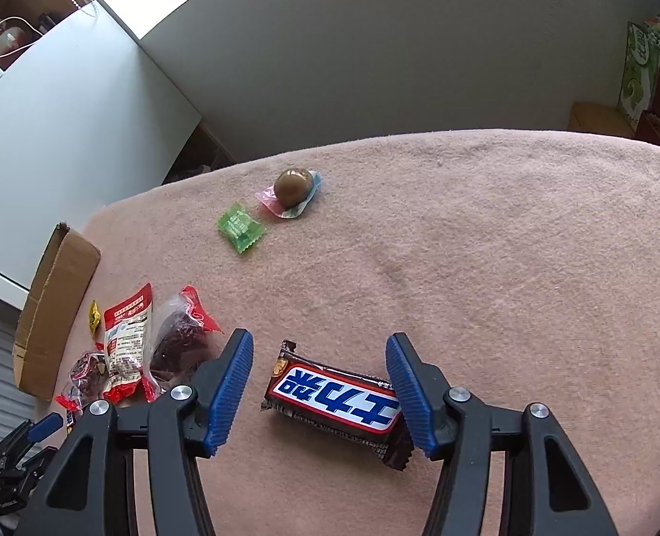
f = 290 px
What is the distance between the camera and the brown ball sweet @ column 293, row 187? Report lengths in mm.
Around 180 mm
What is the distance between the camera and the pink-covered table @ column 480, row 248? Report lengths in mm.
Around 130 mm
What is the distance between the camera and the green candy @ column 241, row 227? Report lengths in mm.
Around 195 mm
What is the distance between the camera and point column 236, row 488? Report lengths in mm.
Around 119 mm
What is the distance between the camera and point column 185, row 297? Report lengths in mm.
Around 167 mm
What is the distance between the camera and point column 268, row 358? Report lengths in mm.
Around 150 mm
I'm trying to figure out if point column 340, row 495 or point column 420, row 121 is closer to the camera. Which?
Point column 340, row 495
